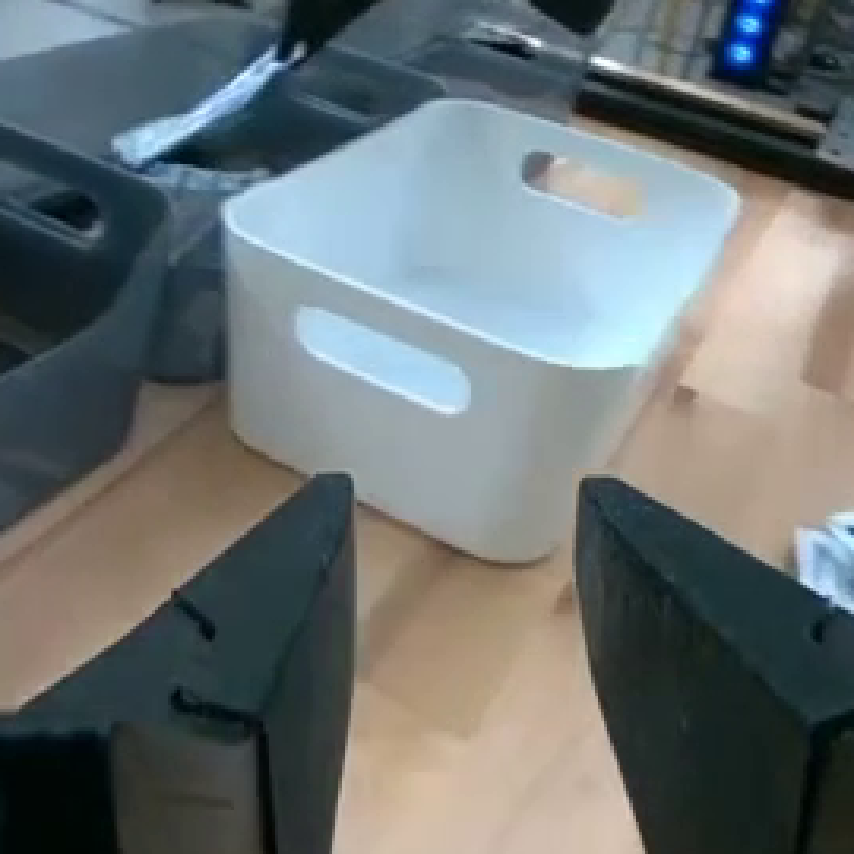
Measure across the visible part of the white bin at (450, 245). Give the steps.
Physical size ≈ 14.0 cm
Edge pixels: (241, 196), (643, 391)
Apparent size = sqrt((643 - 241)^2 + (391 - 196)^2) = 447 px
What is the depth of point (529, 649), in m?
0.295
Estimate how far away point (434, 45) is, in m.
0.679
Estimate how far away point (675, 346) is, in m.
0.463
